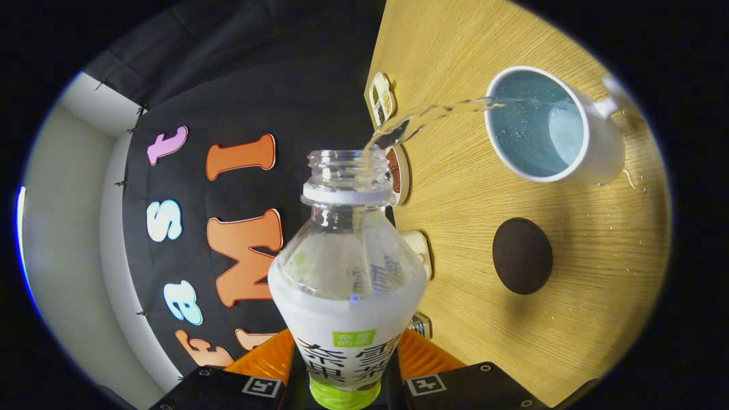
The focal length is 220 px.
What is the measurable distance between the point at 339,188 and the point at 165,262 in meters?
1.074

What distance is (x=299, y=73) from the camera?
0.840 meters

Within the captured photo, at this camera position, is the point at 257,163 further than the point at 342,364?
Yes

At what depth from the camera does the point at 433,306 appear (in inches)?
18.66

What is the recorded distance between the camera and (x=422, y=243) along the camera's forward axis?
453 millimetres

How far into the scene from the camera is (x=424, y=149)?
45.8cm

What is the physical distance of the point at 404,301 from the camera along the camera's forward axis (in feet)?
0.229

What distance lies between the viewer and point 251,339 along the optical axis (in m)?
0.623

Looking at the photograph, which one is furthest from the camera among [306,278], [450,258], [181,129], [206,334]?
[181,129]

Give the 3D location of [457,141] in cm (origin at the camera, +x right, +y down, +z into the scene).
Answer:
(15.2, -12.1, 33.3)

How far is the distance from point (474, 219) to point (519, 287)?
141mm

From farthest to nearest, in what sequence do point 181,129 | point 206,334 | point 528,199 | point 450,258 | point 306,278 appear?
1. point 181,129
2. point 206,334
3. point 450,258
4. point 528,199
5. point 306,278

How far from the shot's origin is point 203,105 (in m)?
0.799

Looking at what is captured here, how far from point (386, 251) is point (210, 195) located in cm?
88.9

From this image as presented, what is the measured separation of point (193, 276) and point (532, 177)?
3.344 feet

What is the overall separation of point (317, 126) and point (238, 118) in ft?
1.197

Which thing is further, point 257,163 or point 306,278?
point 257,163

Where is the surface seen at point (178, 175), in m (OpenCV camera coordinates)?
(-0.809, -0.185, 0.737)

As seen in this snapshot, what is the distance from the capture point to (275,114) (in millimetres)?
799

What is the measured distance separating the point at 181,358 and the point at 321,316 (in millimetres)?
1353

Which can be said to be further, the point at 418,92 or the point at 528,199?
the point at 418,92

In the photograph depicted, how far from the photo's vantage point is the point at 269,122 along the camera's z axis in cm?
79.2

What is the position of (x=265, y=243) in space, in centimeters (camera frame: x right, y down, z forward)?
(-33.3, 14.2, 69.7)
